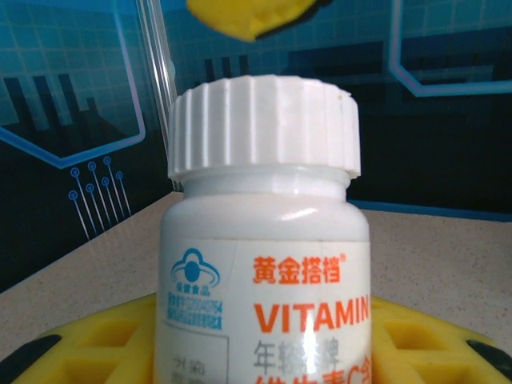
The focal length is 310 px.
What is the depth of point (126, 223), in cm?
64.3
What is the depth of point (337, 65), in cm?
57.3
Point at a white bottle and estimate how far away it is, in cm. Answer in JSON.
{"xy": [265, 240], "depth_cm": 4.5}
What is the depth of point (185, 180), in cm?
5.6
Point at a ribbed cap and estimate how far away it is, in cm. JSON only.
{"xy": [265, 123], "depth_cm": 4.9}
